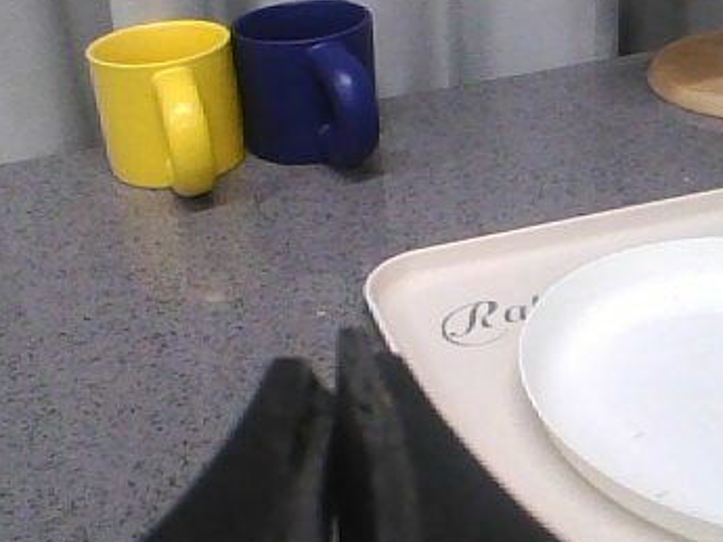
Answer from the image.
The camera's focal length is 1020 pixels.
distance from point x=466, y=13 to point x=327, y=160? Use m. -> 0.172 metres
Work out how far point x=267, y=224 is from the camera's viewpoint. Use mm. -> 572 millimetres
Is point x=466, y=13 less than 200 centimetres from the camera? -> yes
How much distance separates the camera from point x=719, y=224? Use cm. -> 52.3 centimetres
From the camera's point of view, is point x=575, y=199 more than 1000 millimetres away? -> no
